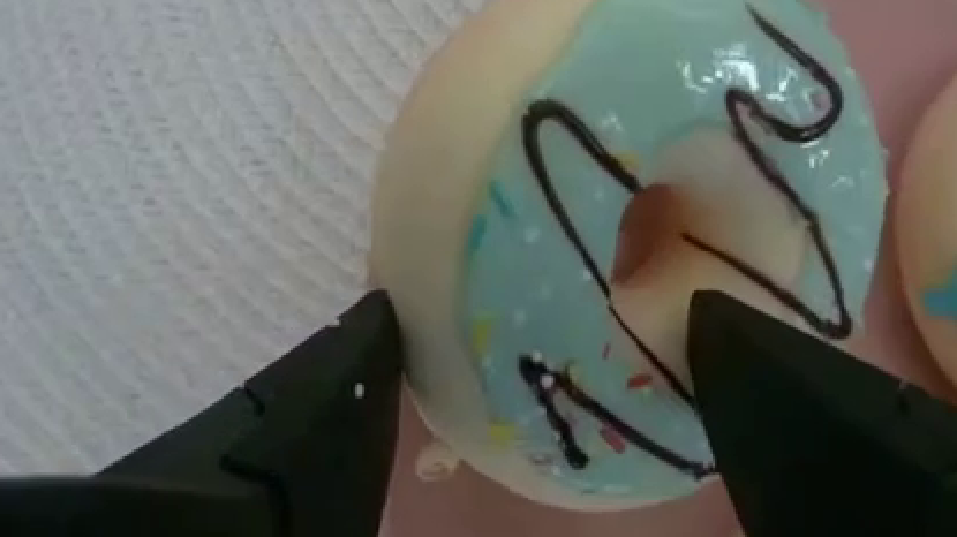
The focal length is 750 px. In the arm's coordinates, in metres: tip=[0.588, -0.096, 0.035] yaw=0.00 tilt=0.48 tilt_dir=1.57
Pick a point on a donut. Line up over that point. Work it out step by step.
Donut: at (639, 95)
Where the gripper would land: (546, 319)
Error right in the picture ≈ 0.011 m
Error up in the picture ≈ 0.029 m
Picture right, in the arm's axes = (cos(yaw), sin(yaw)) = (cos(0.00), sin(0.00)) = (1.000, 0.000)
Picture up, in the arm's axes = (-sin(yaw), cos(yaw)) = (0.000, 1.000)
Move = error right × picture right + error up × picture up = 0.011 × (1.000, 0.000) + 0.029 × (0.000, 1.000) = (0.011, 0.029) m
Target = tip + move = (0.588, -0.096) + (0.011, 0.029) = (0.599, -0.067) m
Length of the move = √(0.011² + 0.029²) = 0.031 m
Lined up before the move (within 0.02 m)? 0.031 ≥ 0.02, so no
